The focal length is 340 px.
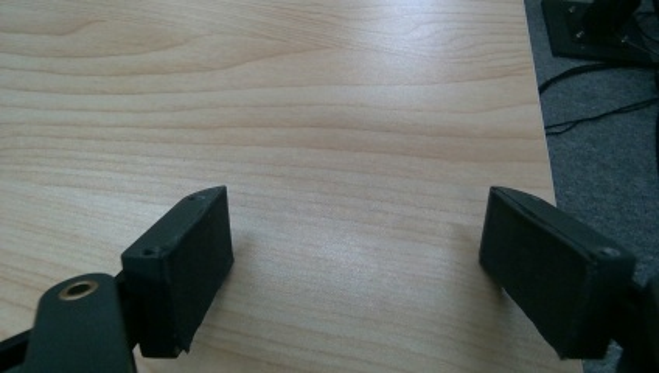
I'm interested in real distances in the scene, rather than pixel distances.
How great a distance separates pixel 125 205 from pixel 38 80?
0.259 ft

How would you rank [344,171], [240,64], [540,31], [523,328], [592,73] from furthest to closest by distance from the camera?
[540,31] > [592,73] > [240,64] > [344,171] > [523,328]

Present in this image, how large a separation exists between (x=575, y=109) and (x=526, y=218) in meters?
1.209

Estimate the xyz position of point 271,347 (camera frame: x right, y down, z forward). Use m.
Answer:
(-0.016, 0.044, 0.092)

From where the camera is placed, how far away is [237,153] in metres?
0.122

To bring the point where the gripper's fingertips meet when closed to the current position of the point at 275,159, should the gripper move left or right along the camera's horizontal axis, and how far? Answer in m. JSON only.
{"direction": "left", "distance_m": 0.028}

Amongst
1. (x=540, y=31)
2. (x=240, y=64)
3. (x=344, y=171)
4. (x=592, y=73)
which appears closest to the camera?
(x=344, y=171)

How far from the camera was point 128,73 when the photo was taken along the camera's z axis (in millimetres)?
141

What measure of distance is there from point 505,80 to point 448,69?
0.078 feet

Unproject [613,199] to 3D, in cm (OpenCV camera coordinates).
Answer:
(73.9, 3.5, 87.2)

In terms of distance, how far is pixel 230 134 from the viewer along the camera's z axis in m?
0.126

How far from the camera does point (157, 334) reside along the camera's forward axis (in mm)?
63

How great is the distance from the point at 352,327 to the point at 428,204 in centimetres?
4.6

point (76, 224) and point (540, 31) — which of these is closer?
point (76, 224)

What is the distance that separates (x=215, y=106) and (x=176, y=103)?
0.63 inches

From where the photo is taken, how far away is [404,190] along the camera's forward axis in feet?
0.376

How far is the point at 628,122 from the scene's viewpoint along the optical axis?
3.271 feet

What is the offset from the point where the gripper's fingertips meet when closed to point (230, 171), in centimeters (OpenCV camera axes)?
(-4.3, -1.2, 0.6)

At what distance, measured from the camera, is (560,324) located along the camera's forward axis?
0.064 meters

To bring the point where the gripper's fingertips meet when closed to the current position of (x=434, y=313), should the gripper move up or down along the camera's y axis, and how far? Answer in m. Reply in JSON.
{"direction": "down", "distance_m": 0.030}

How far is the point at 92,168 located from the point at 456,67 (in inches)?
5.76

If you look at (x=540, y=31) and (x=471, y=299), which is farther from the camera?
(x=540, y=31)

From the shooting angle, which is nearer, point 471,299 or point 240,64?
point 471,299

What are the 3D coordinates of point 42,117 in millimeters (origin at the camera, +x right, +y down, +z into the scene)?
(-111, -27, 130)

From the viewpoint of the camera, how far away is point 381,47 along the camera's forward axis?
14.9cm

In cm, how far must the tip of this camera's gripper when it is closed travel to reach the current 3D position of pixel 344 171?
1.3

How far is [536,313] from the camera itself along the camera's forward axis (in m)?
0.070
